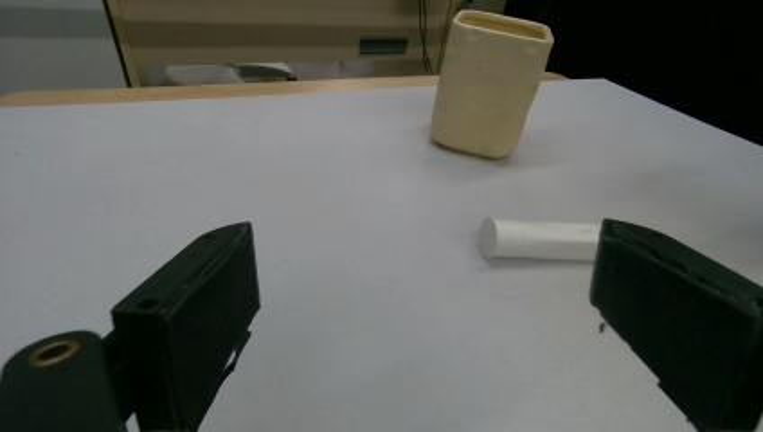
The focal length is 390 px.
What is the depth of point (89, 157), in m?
0.293
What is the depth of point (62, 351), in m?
0.061
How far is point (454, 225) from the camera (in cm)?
27.9
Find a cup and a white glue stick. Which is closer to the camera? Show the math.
Cup: pixel (499, 45), depth: about 30.1 cm
White glue stick: pixel (511, 238), depth: about 24.4 cm
Compare the depths: 24.4 < 30.1
Answer: white glue stick
